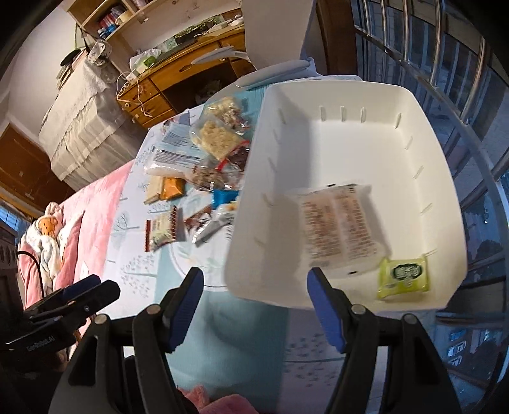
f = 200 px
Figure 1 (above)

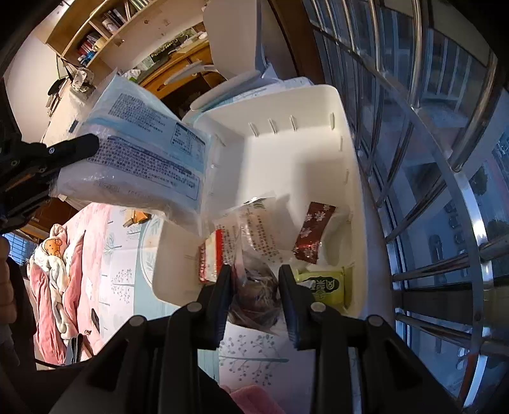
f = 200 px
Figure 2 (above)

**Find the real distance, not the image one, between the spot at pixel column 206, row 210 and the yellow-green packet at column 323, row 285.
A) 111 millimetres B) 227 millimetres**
B

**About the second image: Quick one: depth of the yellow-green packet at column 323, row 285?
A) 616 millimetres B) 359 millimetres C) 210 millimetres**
C

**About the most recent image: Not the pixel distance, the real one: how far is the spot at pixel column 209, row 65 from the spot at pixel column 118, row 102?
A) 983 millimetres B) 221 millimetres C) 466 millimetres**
A

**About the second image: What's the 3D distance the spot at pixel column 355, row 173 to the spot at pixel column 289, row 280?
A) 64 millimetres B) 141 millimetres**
B

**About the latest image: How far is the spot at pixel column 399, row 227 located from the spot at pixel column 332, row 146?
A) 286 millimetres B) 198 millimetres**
A

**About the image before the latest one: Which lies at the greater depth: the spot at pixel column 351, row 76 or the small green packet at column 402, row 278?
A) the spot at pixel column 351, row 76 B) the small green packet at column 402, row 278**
A

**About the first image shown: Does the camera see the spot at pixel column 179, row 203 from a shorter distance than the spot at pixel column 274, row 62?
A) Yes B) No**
A

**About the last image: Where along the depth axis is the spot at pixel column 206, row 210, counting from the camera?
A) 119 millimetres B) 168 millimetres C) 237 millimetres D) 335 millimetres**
D

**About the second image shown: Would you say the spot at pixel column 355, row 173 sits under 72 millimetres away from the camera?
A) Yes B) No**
B

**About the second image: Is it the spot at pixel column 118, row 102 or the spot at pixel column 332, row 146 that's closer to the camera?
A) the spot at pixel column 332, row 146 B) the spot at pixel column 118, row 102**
B

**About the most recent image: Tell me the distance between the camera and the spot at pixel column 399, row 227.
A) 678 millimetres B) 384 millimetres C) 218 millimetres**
B

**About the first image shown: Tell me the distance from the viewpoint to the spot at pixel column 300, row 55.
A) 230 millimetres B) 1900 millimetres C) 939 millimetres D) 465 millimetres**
D

